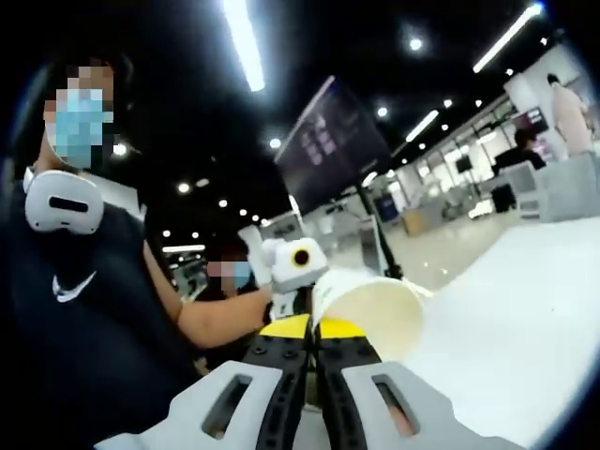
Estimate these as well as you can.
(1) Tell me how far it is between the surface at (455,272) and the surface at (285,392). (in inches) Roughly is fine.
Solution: 120 in
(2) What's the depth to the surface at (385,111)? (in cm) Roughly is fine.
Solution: 262 cm
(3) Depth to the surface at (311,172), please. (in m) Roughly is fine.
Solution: 0.80 m
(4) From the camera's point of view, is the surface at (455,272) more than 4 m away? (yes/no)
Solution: no
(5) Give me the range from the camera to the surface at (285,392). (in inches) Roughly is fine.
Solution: 2 in
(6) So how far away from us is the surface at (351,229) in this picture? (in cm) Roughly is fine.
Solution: 655 cm
